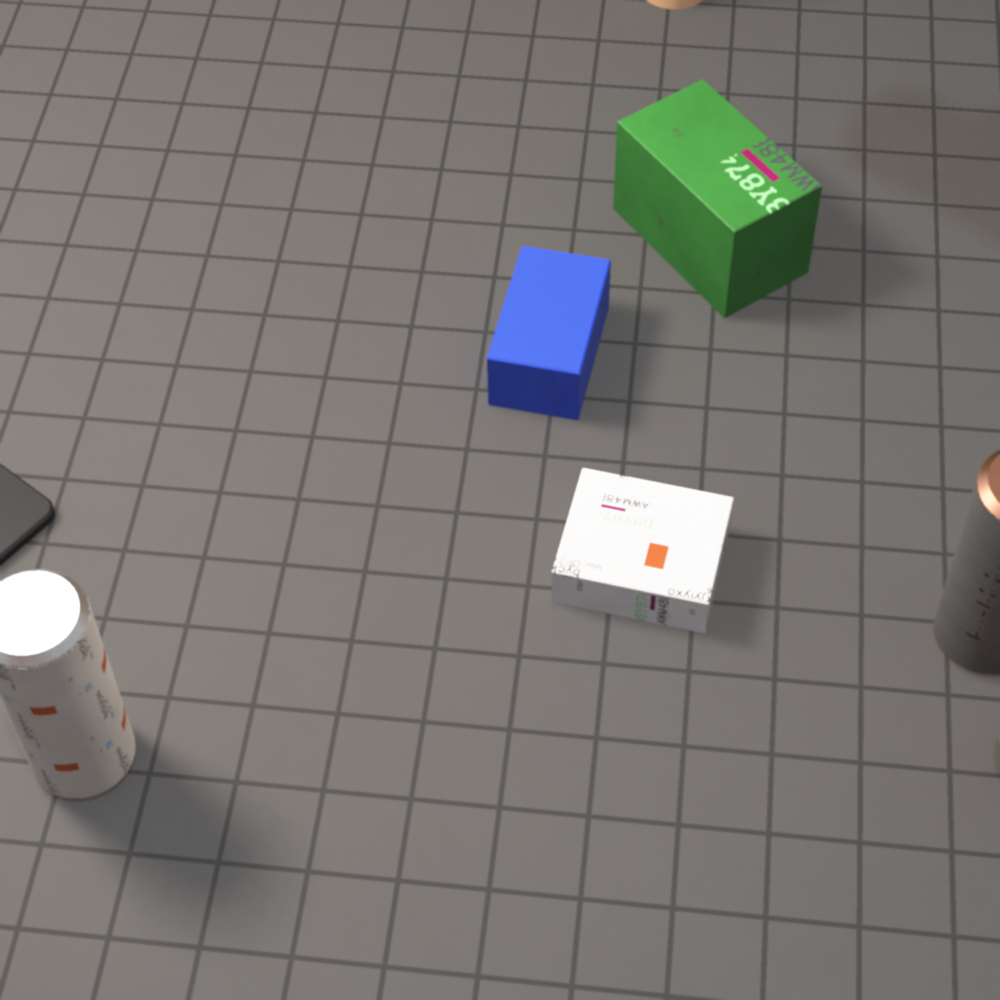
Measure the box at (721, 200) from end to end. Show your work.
Real span ≈ 13.9 cm
Endpoints: (633, 114), (798, 276)
Span in pixels = √((798 - 633)² + (276 - 114)²) = 231 px
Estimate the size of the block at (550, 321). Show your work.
Real span ≈ 9.8 cm
Endpoints: (527, 411), (569, 253)
Span in pixels = √((569 - 527)² + (411 - 253)²) = 163 px
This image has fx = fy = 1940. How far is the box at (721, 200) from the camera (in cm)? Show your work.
Depth = focal length · real span / span in pixels = 1940 · 13.9 / 231 = 116.7 cm
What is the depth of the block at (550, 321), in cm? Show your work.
Depth = focal length · real span / span in pixels = 1940 · 9.8 / 163 = 116.6 cm
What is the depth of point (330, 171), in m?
1.24
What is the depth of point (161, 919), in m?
0.93
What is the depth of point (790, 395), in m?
1.12
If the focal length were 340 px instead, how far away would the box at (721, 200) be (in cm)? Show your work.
Depth = focal length · real span / span in pixels = 340 · 13.9 / 231 = 20.5 cm
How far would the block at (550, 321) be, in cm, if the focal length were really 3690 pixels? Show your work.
Depth = focal length · real span / span in pixels = 3690 · 9.8 / 163 = 221.9 cm
